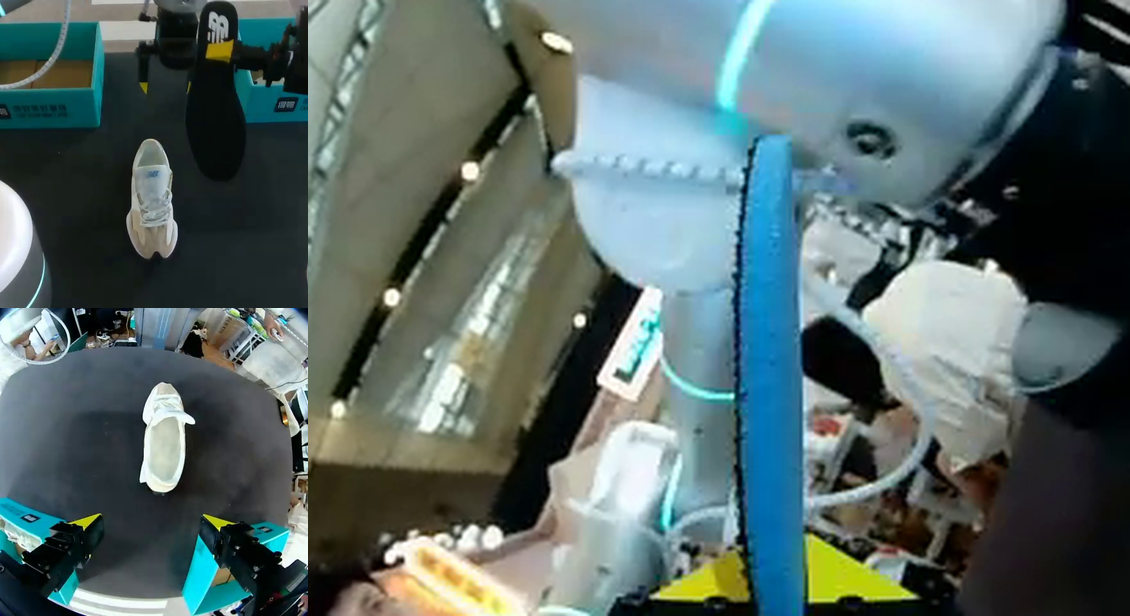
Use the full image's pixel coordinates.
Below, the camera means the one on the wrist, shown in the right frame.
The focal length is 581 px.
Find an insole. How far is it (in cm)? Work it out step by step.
Position in the image: (768, 449)
Opposite edges: (741, 513), (807, 511)
Size in pixels = √((807 − 741)² + (513 − 511)²) = 66 px
Physical size ≈ 1.0 cm
Depth = focal length × physical size / size in pixels = 581 × 1.0 / 66 = 8.8 cm
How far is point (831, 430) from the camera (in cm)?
279.9
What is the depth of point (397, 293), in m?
5.112
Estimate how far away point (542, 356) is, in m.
6.769
